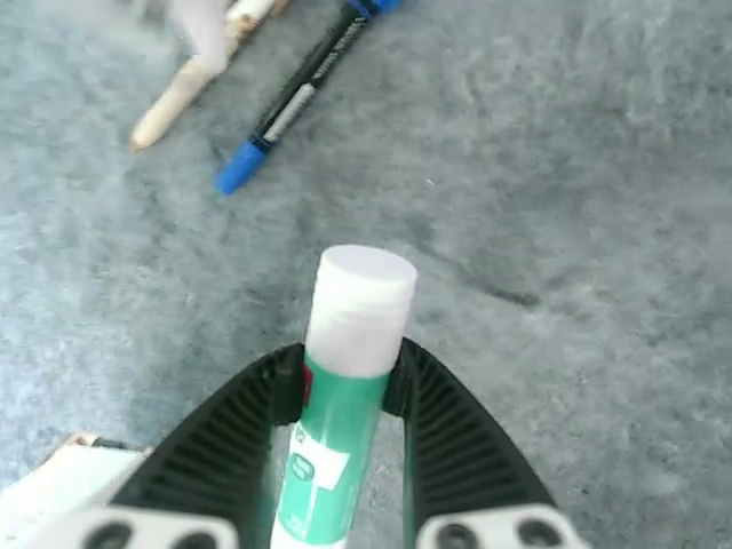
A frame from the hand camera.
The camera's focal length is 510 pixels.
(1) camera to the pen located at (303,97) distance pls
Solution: Approx. 22.1 centimeters.
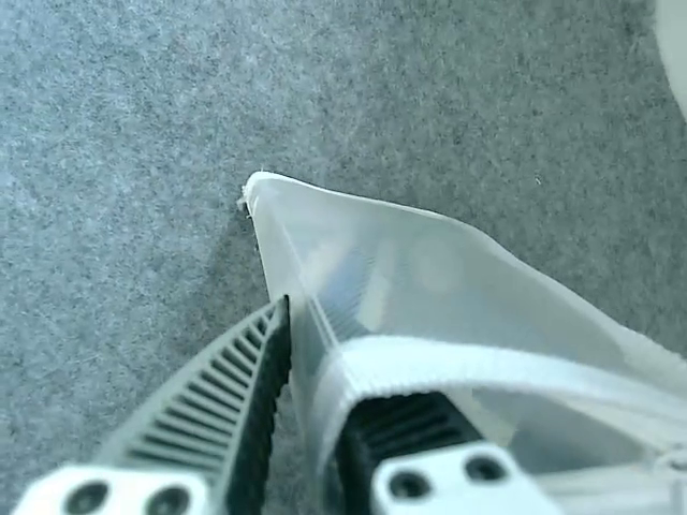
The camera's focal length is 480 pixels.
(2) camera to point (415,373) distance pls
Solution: Approx. 9.2 centimeters.
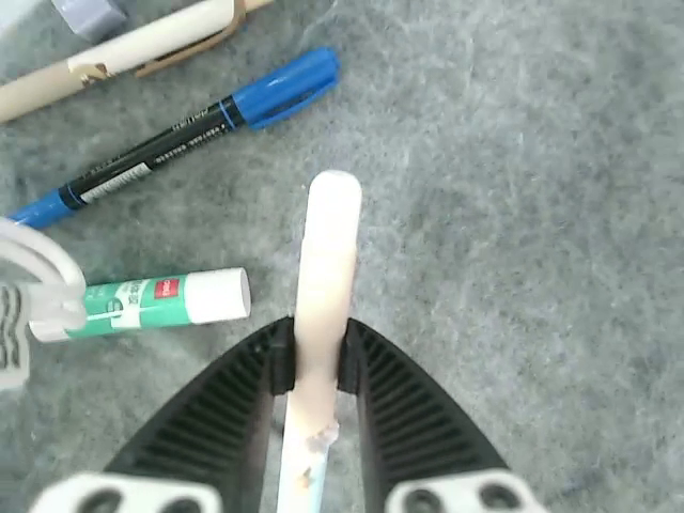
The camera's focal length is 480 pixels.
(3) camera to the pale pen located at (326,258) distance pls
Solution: Approx. 12.3 centimeters.
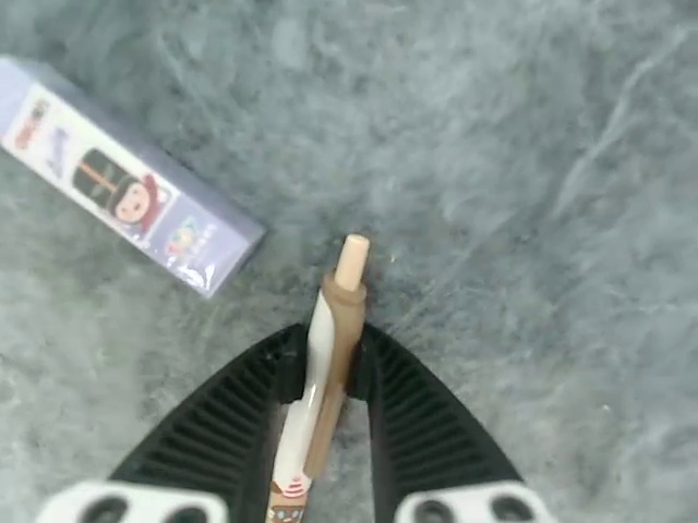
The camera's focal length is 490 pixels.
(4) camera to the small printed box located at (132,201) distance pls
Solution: Approx. 11.2 centimeters.
